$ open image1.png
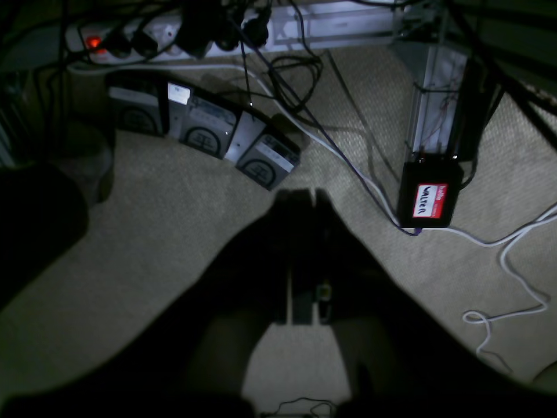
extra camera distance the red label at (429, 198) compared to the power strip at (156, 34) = 13.2 cm
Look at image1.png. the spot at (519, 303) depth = 86.8 cm
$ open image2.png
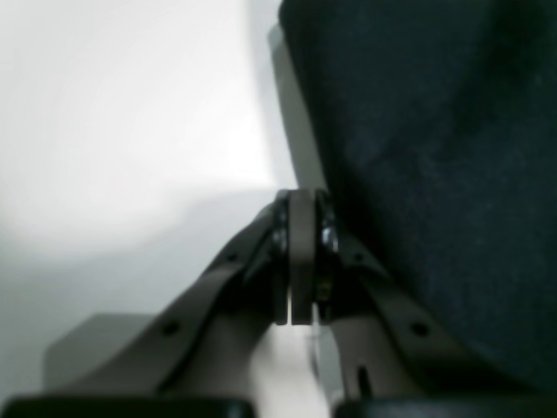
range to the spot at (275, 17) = 12.6 cm
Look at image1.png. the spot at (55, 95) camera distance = 58.2 cm
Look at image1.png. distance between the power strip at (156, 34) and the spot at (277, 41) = 16.8 cm
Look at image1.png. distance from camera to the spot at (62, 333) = 109.9 cm
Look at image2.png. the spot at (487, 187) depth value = 12.0 cm
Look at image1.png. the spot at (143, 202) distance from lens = 73.8 cm
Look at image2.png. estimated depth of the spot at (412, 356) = 5.4 cm
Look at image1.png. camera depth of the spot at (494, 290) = 85.2 cm
